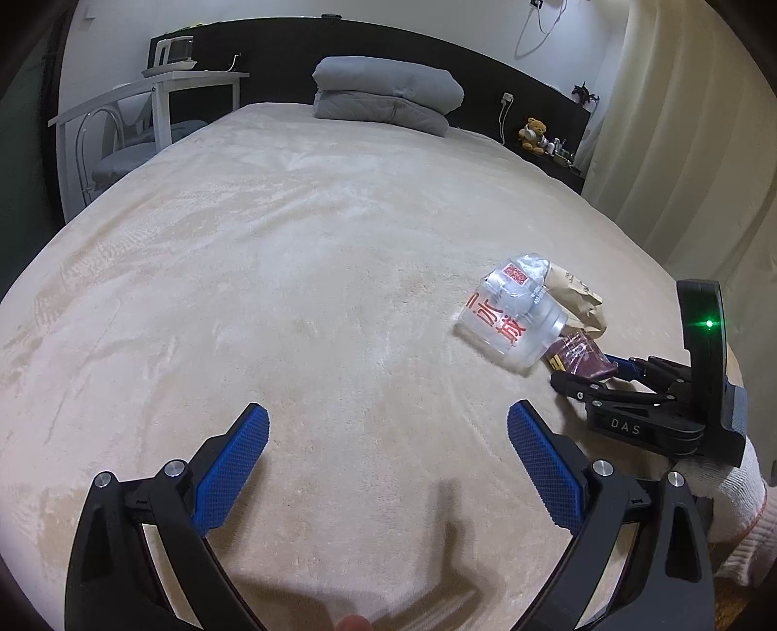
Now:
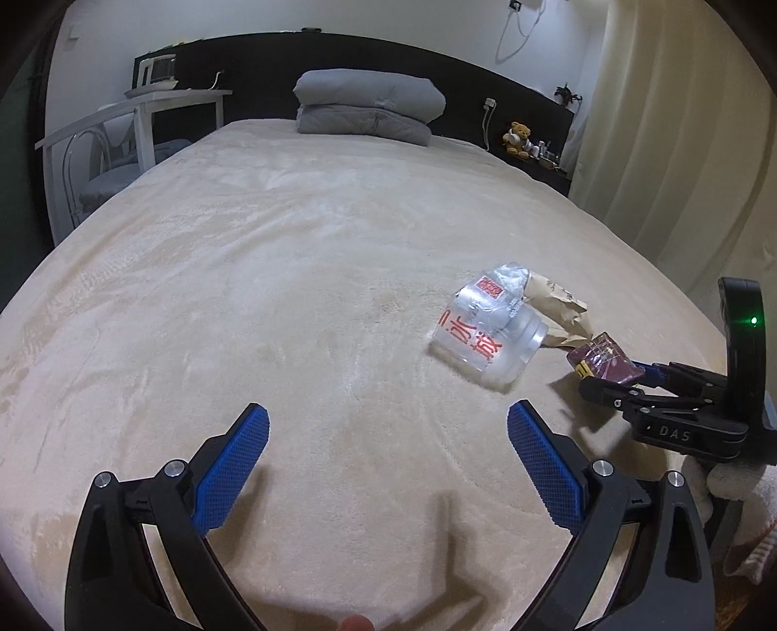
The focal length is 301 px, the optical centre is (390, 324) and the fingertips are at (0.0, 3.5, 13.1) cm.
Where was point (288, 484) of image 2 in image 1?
[323, 453]
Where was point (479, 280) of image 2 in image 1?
[505, 267]
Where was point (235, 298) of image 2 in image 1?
[264, 272]
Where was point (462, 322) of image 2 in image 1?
[489, 305]
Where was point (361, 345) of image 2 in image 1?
[391, 322]
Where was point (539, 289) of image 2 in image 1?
[558, 280]
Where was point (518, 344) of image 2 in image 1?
[540, 330]
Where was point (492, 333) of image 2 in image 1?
[518, 317]
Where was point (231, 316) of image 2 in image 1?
[261, 289]
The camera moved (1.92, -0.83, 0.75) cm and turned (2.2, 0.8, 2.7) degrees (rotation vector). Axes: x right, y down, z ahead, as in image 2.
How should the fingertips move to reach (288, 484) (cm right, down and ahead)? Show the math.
Same point in image 1: (323, 453)
Lens distortion: too large to triangulate
Estimated depth ≈ 13.2 cm
Right of the camera ≈ -5.2 cm
Down from the camera ≈ 8.2 cm
From the fingertips = (right, down, depth) − fingertips = (-5.2, 8.2, 13.2) − (0.0, 3.5, 13.1) = (-5.2, 4.7, 0.1) cm
Between the fingers? no
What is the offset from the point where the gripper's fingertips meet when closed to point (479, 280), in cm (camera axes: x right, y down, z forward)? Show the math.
Same point in image 1: (505, 267)
Lens distortion: too large to triangulate
Estimated depth ≈ 22.5 cm
Right of the camera ≈ 6.9 cm
Down from the camera ≈ -3.4 cm
From the fingertips = (right, down, depth) − fingertips = (6.9, -3.4, 22.5) − (0.0, 3.5, 13.1) = (6.9, -6.9, 9.4) cm
Between the fingers? no
